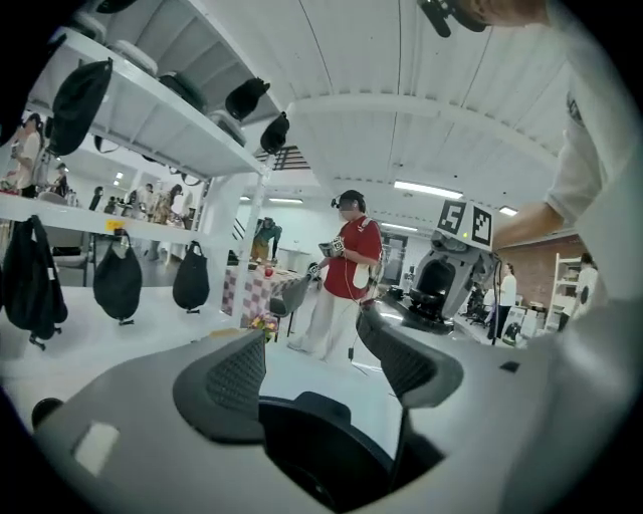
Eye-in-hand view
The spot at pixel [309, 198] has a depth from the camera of 4.53 metres.
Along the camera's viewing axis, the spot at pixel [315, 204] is 4.51 metres out.
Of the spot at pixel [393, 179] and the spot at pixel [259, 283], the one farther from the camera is the spot at pixel [393, 179].
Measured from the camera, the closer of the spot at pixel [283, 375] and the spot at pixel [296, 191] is the spot at pixel [283, 375].
